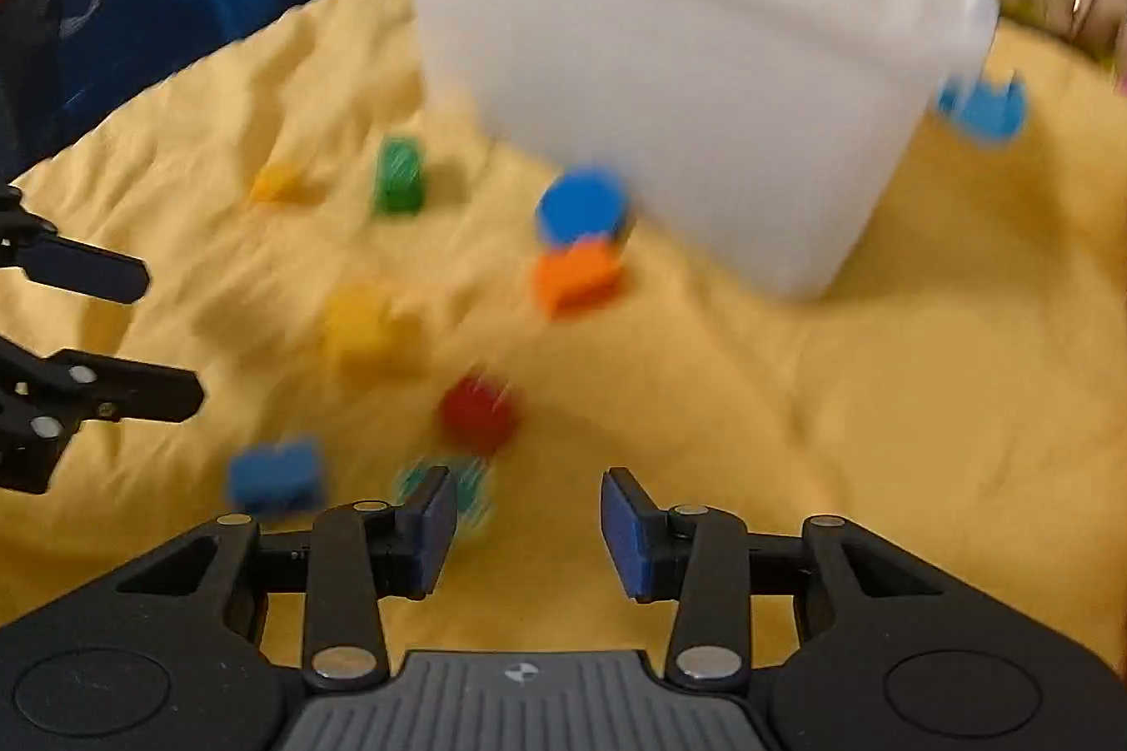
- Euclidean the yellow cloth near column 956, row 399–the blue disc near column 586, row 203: 7 in
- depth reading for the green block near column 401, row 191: 11 in
